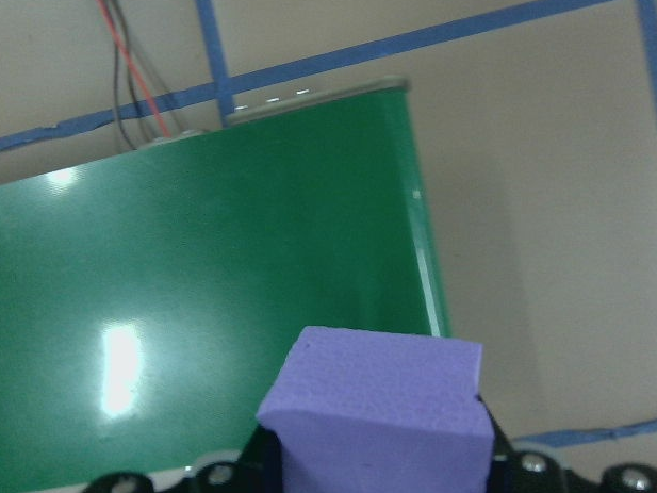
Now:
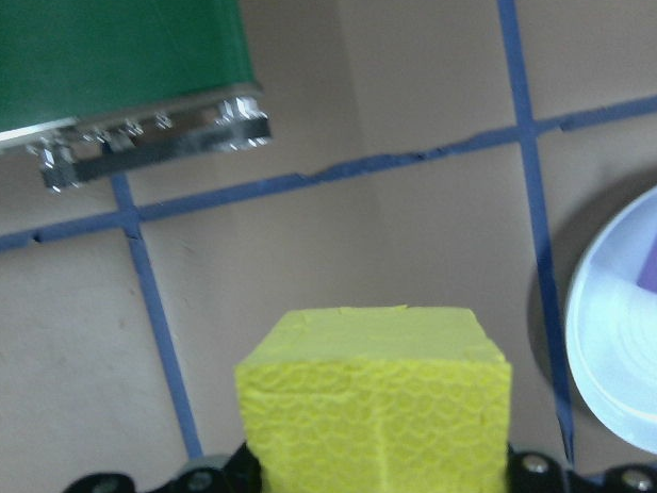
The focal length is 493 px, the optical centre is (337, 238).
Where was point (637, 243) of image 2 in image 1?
out of view
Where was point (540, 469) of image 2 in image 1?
on the gripper
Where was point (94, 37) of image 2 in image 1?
hidden
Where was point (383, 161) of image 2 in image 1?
hidden
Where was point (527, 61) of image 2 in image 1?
out of view
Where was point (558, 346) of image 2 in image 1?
out of view
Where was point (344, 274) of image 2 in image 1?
out of view
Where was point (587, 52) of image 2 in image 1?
out of view
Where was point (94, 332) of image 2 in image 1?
out of view
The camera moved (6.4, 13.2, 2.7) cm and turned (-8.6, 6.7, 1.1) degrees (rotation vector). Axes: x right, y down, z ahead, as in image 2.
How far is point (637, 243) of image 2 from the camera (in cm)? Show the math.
Same point in image 1: out of view, so can't triangulate
Estimated depth ~ 30.3 cm
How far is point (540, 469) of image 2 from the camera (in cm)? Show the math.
Same point in image 1: it moves with the camera, so can't triangulate
Estimated depth ~ 10.9 cm
